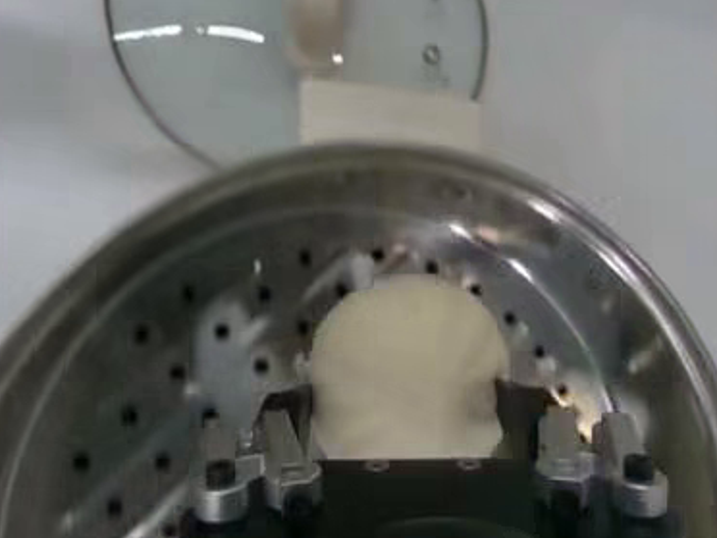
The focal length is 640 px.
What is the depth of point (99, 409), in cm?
26.1
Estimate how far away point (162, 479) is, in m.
0.265
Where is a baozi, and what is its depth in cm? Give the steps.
Location: (403, 365)
Edges: (309, 367), (509, 367)
Apparent size = 509 - 309 = 200 px
Actual size ≈ 7.6 cm
Depth = focal length · actual size / apparent size = 640 · 7.6 / 200 = 24.3 cm
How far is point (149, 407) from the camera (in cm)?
26.8
